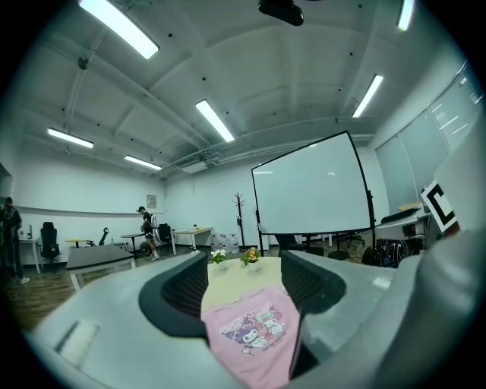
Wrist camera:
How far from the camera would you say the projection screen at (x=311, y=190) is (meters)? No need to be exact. 1.0 metres
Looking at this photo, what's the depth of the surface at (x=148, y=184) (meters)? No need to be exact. 3.9 metres
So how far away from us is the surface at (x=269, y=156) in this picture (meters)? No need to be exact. 3.5 metres
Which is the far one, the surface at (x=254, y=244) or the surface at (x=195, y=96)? The surface at (x=254, y=244)
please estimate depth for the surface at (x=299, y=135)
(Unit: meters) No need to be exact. 3.4 metres
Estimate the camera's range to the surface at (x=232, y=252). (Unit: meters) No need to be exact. 3.1 metres
